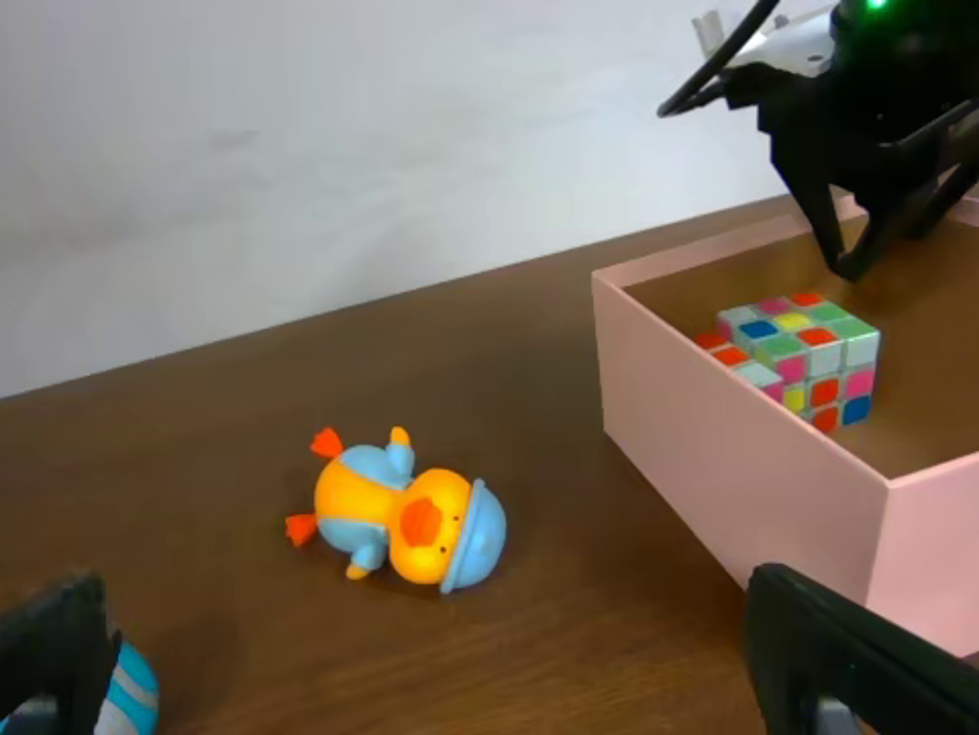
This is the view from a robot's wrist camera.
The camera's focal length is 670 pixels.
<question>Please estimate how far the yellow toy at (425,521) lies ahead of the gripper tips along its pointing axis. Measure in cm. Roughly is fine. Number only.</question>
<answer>16</answer>
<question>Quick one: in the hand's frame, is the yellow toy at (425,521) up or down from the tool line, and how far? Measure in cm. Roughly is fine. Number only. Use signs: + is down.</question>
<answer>12</answer>
